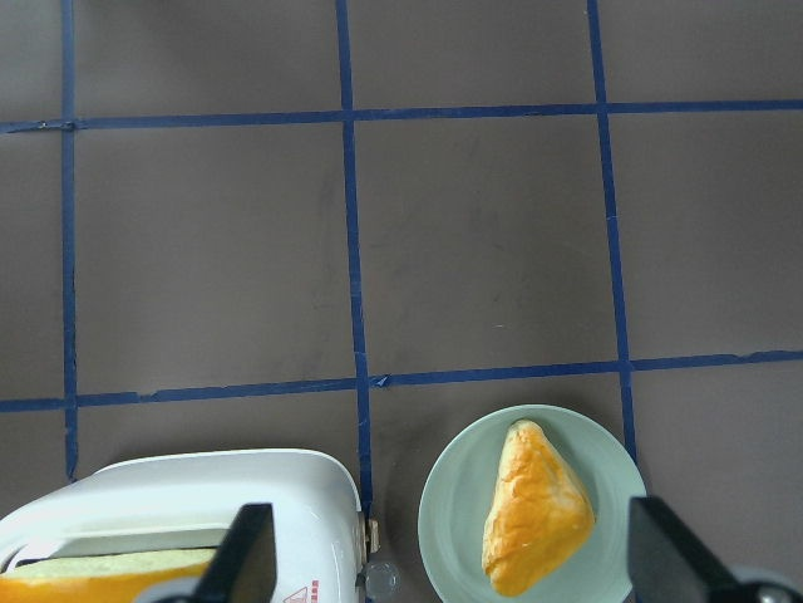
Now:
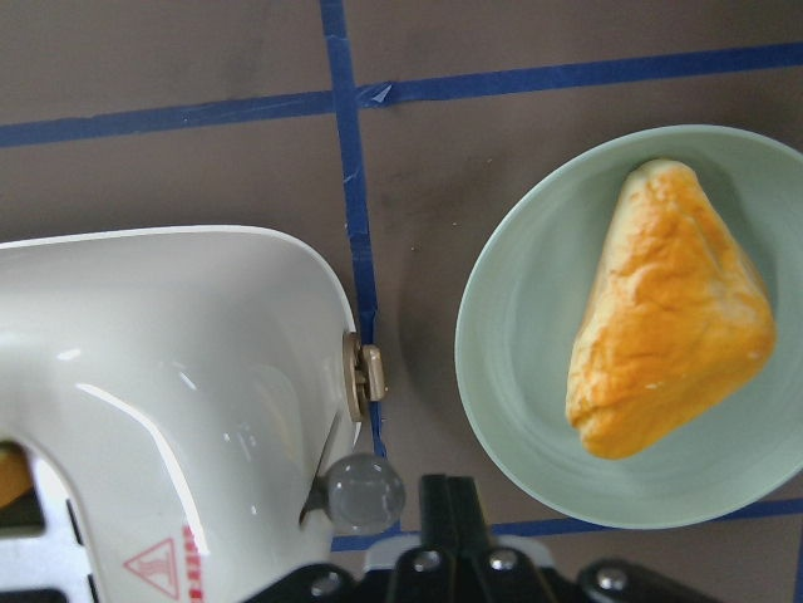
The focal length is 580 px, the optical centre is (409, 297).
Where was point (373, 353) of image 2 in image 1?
[374, 523]
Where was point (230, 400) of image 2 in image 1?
[332, 527]
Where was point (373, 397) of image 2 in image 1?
[372, 550]
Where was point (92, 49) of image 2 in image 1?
[232, 353]
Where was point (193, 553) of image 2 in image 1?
[315, 594]
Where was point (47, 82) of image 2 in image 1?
[204, 368]
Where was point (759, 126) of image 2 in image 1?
[575, 402]
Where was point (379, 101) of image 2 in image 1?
[380, 384]
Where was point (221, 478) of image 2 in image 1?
[329, 559]
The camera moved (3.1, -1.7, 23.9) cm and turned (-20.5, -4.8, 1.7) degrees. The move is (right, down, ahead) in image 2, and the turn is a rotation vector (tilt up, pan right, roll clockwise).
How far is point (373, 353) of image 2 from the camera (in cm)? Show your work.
In image 1: (374, 523)
Lens distortion: small
Without the rotation = (374, 523) rotated by (20.5, 4.8, -1.7) degrees = (427, 305)
Shift in x = 427 - 373 = 54 px
Pixels from centre = 427 - 409 = 18 px
Depth = (focal length * move right - pixels from centre * move ahead) / shift = (580 * 3.1 - 18 * 23.9) / 54 = (1798 - 430.2) / 54 = 1367.8 / 54 = 25.3 cm
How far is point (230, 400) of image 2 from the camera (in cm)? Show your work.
In image 1: (332, 527)
Lens distortion: small
Without the rotation = (332, 527) rotated by (20.5, 4.8, -1.7) degrees = (389, 309)
Shift in x = 389 - 230 = 159 px
Pixels from centre = 389 - 409 = -20 px
Depth = (focal length * move right - pixels from centre * move ahead) / shift = (580 * 3.1 - (-20) * 23.9) / 159 = (1798 - (-478)) / 159 = 2276 / 159 = 14.3 cm
